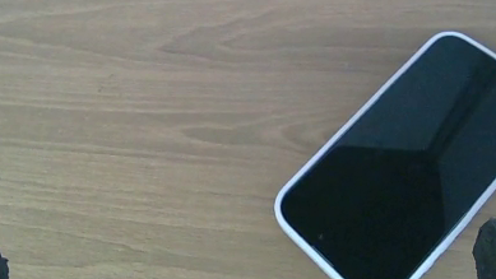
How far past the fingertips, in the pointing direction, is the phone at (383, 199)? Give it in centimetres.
13 centimetres
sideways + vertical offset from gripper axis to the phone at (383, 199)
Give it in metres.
0.07 metres to the right and 0.09 metres down
